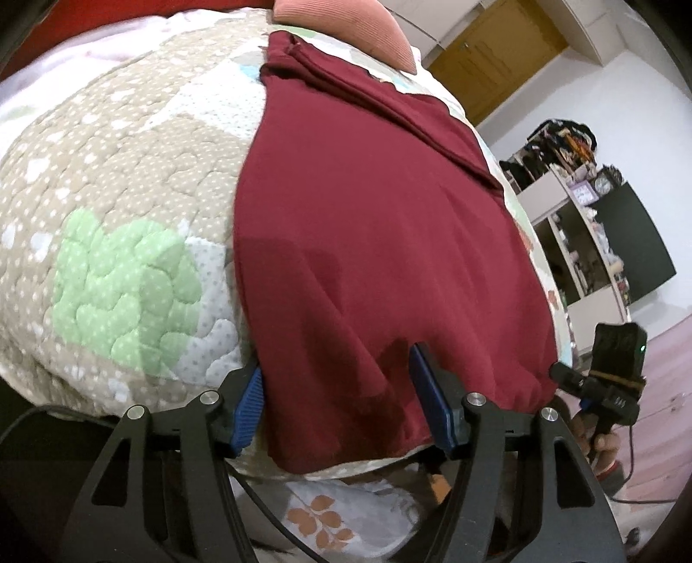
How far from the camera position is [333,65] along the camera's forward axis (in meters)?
0.25

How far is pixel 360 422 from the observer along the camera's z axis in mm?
114

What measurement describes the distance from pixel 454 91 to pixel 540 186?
1.71 m

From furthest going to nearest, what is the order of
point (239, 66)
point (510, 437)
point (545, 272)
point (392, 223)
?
point (545, 272)
point (239, 66)
point (392, 223)
point (510, 437)

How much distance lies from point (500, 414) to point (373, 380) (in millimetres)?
59

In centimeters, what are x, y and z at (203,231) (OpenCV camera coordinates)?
(-6.9, -2.6, 11.8)

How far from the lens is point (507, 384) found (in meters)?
0.18

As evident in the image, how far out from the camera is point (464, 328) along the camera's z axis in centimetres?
15.8

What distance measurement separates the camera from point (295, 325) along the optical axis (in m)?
0.11

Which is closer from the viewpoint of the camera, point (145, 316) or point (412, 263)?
point (145, 316)

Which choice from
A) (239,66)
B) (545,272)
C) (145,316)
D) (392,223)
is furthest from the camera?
(545,272)

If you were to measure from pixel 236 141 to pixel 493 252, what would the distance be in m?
0.26

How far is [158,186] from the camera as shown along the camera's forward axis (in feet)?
0.36

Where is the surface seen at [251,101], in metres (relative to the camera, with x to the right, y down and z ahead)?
(-0.076, -0.153, 0.177)

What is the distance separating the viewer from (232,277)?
119 mm

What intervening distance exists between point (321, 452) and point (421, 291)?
0.10 m

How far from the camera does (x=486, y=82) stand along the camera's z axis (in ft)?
6.69

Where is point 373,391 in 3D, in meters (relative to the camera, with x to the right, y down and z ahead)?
(0.014, 0.047, 0.111)

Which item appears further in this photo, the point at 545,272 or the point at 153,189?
the point at 545,272

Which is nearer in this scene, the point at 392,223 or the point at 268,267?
the point at 268,267

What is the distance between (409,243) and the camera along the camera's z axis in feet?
0.56

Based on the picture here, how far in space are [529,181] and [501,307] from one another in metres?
2.23

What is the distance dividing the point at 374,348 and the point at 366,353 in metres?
0.02
